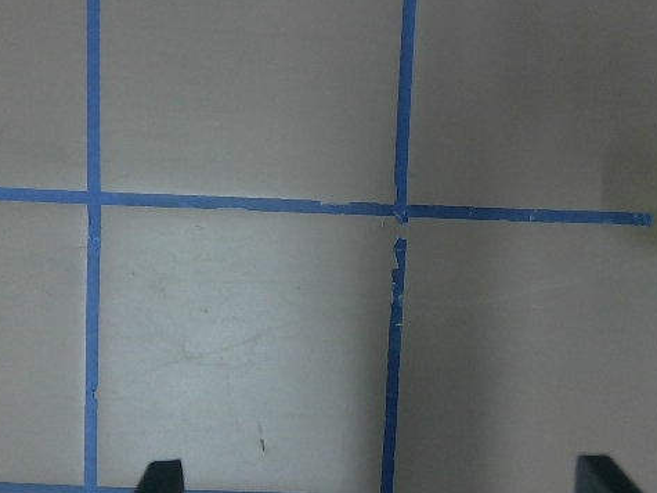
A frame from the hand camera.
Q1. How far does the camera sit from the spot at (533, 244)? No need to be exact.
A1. 20 inches.

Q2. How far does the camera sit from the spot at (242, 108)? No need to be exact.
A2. 19 inches.

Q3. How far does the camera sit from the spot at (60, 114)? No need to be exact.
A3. 19 inches.

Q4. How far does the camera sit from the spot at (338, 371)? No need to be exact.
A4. 20 inches.

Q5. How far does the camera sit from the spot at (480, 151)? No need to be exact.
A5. 20 inches.

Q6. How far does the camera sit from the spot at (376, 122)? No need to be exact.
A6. 19 inches.

